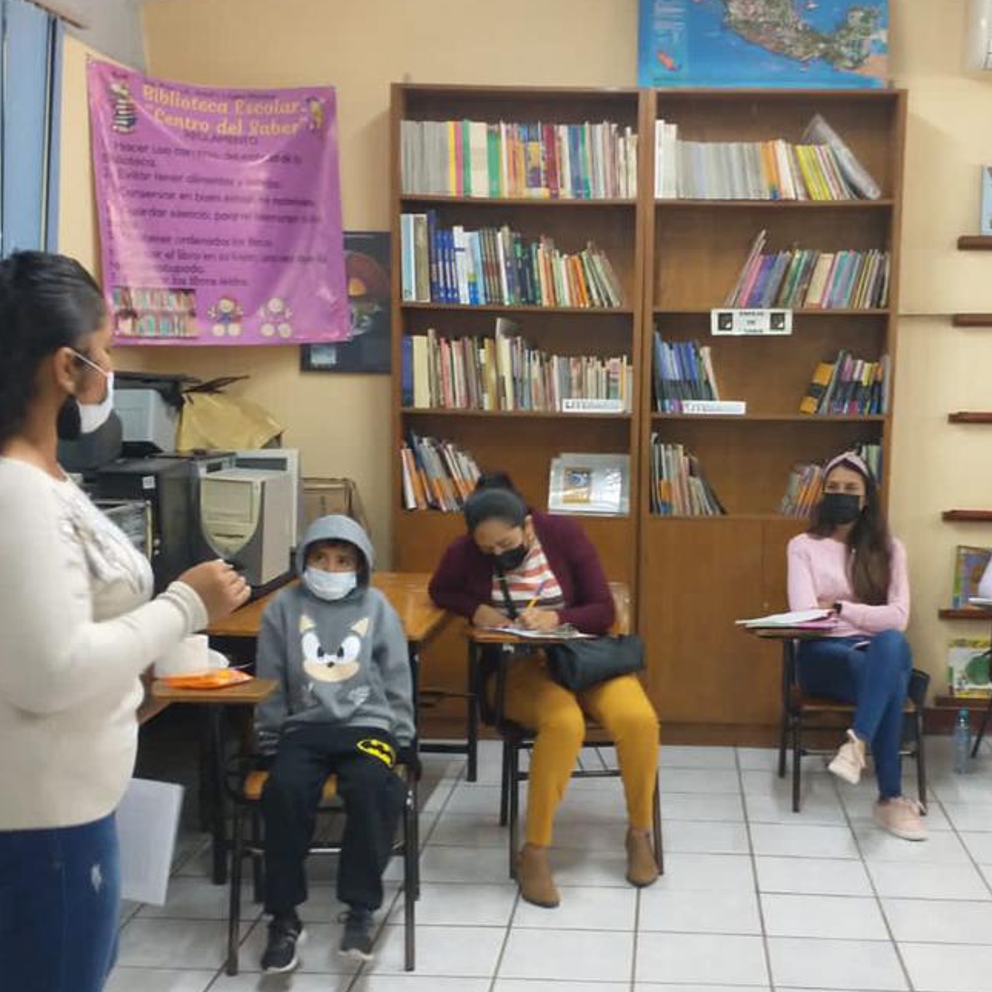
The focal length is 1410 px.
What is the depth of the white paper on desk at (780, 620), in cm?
462.5
